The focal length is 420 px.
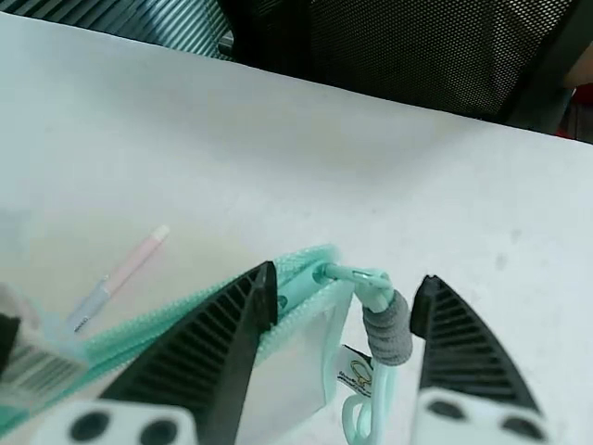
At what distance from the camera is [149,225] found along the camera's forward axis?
12.61 inches

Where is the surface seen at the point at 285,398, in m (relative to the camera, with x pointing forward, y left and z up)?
(0.277, 0.013, -0.116)

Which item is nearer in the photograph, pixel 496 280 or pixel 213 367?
pixel 213 367

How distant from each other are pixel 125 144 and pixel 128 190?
42mm

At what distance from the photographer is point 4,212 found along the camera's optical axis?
32.0 cm

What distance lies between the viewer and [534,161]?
0.332 meters

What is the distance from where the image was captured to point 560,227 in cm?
31.3

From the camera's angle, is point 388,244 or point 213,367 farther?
point 388,244

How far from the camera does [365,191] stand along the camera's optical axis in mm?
326

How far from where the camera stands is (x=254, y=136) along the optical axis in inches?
13.56

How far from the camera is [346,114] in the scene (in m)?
0.349

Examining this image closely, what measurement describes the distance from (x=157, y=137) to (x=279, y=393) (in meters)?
0.222

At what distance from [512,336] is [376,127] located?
0.612ft

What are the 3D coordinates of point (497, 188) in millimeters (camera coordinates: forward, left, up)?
(325, -148, 27)

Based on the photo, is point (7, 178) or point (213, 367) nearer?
point (213, 367)

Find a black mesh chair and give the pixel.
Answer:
[417, 47]

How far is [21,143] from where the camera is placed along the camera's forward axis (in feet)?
1.123
